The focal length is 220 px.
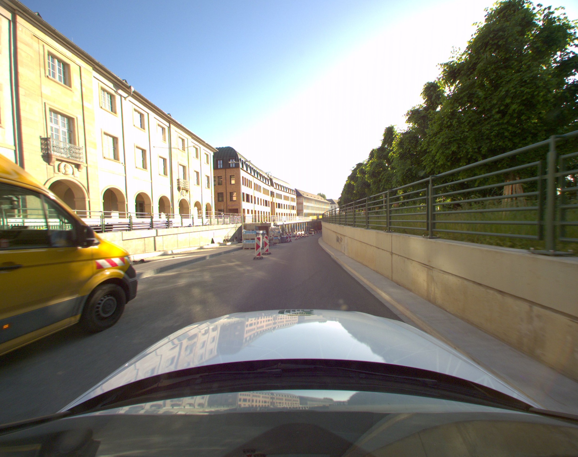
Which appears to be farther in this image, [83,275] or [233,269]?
[233,269]

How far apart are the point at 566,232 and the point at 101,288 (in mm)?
6318

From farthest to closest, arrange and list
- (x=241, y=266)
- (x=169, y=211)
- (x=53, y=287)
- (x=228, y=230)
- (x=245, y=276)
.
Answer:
(x=228, y=230)
(x=169, y=211)
(x=241, y=266)
(x=245, y=276)
(x=53, y=287)

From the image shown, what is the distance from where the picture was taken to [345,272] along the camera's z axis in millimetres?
7537

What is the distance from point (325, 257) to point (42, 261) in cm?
1054

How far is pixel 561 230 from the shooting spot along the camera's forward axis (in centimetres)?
258

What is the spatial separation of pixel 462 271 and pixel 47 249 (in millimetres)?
5584

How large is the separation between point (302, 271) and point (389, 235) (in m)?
3.39

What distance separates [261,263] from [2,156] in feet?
26.9

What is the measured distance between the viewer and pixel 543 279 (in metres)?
2.17

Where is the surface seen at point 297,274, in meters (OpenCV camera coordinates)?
(0.14, 1.60, 7.44)

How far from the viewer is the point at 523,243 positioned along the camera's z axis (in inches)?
120

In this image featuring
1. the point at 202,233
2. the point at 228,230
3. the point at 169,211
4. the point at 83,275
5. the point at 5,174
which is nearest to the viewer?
the point at 5,174

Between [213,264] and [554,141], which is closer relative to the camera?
[554,141]

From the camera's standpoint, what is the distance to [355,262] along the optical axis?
8.70 m

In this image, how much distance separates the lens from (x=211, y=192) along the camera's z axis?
121 ft

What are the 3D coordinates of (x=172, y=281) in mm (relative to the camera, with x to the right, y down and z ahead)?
(-3703, 1634, 6643)

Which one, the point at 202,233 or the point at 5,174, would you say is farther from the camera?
the point at 202,233

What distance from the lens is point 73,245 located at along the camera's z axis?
301 centimetres

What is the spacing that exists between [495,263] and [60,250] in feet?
18.1

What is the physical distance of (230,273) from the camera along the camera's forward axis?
7758 millimetres

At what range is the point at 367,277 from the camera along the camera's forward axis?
612 cm

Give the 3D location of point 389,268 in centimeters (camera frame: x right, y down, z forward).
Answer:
(262, 111, 586)
